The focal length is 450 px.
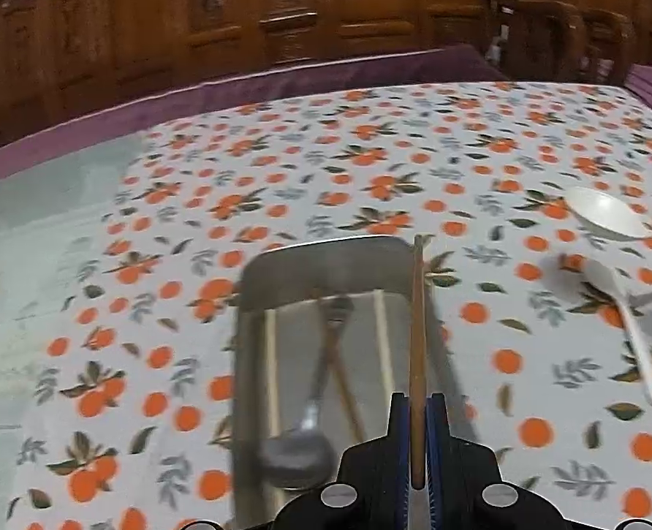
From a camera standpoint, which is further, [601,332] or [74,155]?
[74,155]

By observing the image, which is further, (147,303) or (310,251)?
(147,303)

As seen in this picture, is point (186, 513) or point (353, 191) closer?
point (186, 513)

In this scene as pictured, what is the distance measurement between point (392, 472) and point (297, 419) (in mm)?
204

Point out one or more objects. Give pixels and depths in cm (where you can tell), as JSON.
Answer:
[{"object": "metal spoon", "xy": [301, 441], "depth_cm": 24.7}, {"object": "brown wooden chopstick", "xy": [419, 332]}, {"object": "white plastic spoon", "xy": [627, 311], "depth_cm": 28.9}, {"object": "metal tray", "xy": [251, 294], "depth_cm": 31.1}]

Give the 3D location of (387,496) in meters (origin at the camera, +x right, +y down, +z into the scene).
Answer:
(0.010, 0.042, 0.073)

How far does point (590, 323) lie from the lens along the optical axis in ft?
0.965

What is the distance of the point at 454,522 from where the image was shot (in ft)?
0.211

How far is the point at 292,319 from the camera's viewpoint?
335mm

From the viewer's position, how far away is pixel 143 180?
21.84 inches

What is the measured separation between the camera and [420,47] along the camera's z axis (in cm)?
120.6

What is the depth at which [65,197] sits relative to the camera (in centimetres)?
57.6

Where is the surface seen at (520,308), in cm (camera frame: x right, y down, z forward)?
(14.6, 3.2, 31.7)

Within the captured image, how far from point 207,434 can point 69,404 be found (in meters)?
0.132

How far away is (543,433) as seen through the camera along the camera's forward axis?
9.38 inches

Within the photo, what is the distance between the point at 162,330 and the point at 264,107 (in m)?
0.445

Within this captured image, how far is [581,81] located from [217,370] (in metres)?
0.849

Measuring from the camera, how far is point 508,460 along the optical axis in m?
0.231
